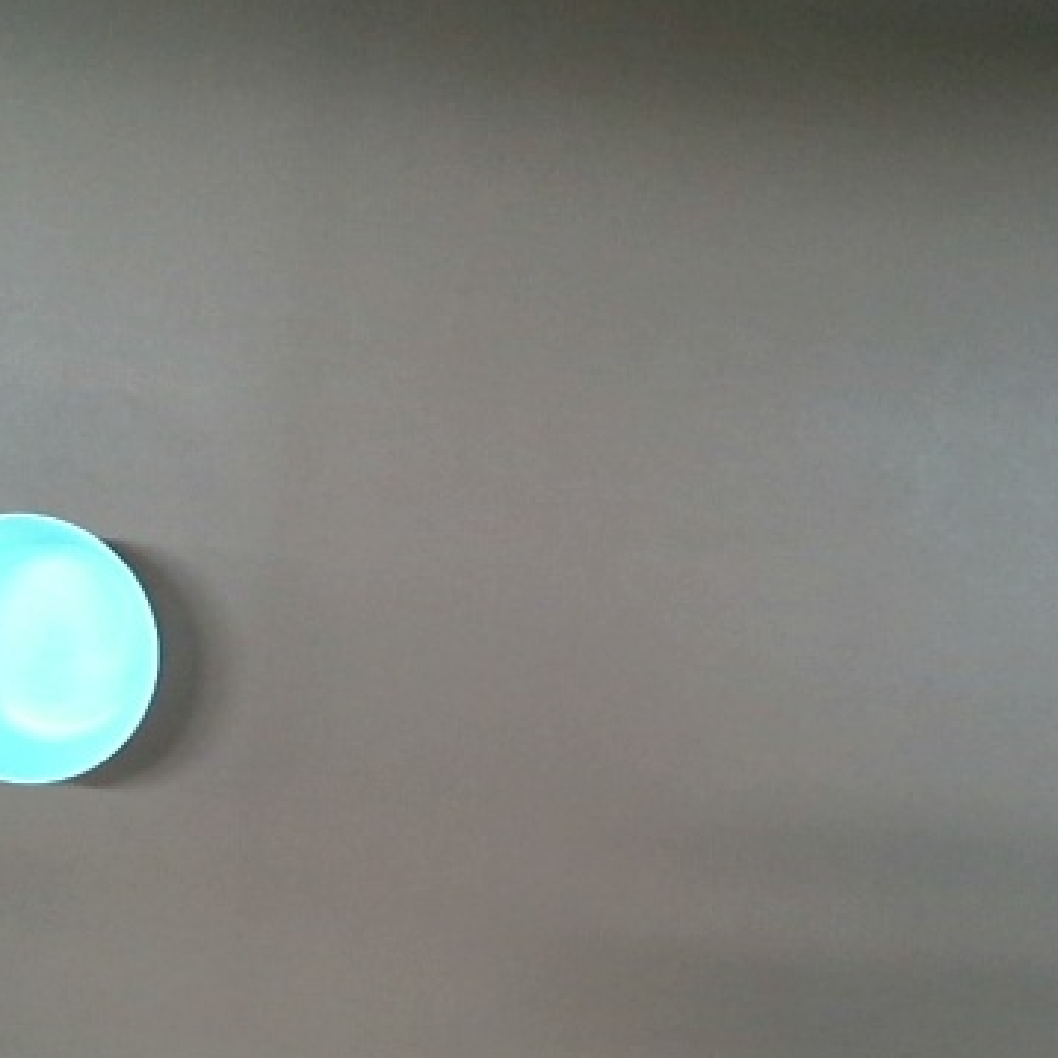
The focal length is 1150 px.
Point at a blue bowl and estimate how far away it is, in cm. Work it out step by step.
Location: (22, 636)
Opposite edges: (25, 515), (25, 781)
Size in pixels = 781 - 515 = 266 px
Physical size ≈ 12.0 cm
Distance = focal length * physical size / size in pixels = 1150 * 12.0 / 266 = 51.9 cm
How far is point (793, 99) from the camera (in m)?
0.506
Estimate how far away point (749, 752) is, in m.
0.539
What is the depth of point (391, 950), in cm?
55.6
